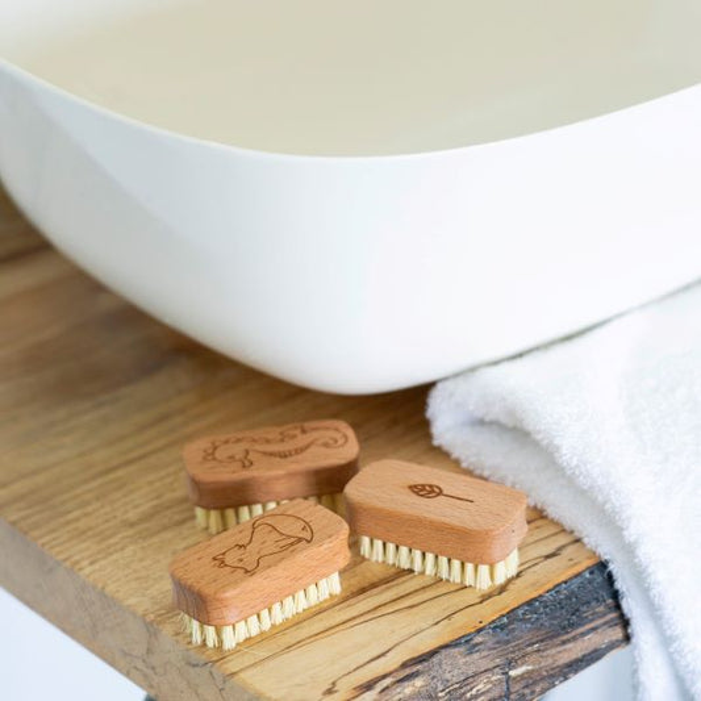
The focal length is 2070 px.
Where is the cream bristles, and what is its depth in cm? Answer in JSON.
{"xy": [261, 617], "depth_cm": 100.1}
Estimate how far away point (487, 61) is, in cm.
145.4
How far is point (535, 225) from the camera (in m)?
1.056
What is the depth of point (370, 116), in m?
1.432
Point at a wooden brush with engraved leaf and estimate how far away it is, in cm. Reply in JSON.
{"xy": [437, 522], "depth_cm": 101.7}
